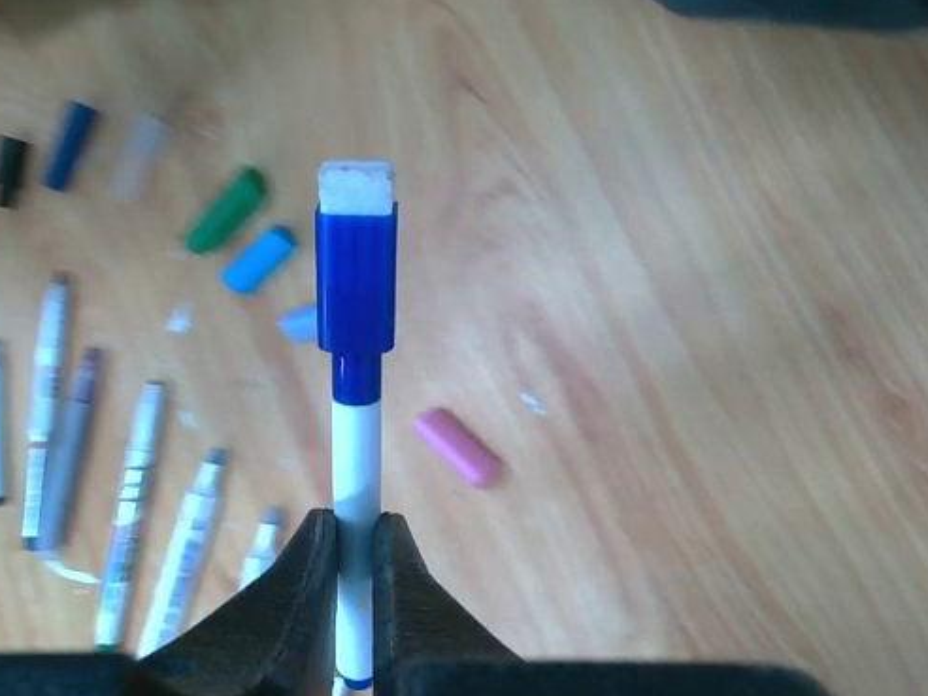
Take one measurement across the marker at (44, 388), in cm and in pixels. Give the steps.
Actual span ≈ 13.4 cm
Opposite edges: (27, 547), (58, 274)
Span in the image = sqrt((58 - 27)^2 + (547 - 274)^2) = 275 px
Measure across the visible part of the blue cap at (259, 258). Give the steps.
Actual span ≈ 3.2 cm
Opposite edges: (231, 287), (287, 231)
Span in the image = sqrt((287 - 231)^2 + (287 - 231)^2) = 79 px
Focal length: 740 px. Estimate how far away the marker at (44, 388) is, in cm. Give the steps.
Depth = focal length * actual span / span in the image = 740 * 13.4 / 275 = 36.1 cm
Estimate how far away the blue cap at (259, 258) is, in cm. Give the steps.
Depth = focal length * actual span / span in the image = 740 * 3.2 / 79 = 30.0 cm
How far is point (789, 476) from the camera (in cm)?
20.8
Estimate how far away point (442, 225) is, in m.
0.255
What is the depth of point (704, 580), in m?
0.220
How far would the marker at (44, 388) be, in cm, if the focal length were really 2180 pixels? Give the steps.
Depth = focal length * actual span / span in the image = 2180 * 13.4 / 275 = 106.2 cm
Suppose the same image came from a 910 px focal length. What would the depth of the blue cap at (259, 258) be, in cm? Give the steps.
Depth = focal length * actual span / span in the image = 910 * 3.2 / 79 = 36.9 cm
